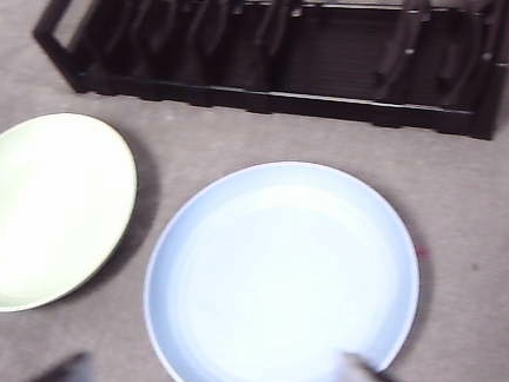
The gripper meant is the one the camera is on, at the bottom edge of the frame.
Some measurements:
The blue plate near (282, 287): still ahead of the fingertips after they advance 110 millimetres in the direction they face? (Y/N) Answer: Y.
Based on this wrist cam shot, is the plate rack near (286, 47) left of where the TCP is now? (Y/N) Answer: N.
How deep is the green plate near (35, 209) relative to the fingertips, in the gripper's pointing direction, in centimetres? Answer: 37.2 centimetres.
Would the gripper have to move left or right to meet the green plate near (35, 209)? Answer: Left.
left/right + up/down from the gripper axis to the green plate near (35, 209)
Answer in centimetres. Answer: Left by 17.8 centimetres / down by 6.3 centimetres.
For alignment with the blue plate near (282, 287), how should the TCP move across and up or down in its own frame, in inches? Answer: Right by 1.7 inches / down by 3.6 inches.
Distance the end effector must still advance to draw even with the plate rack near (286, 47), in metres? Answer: 0.409 metres.
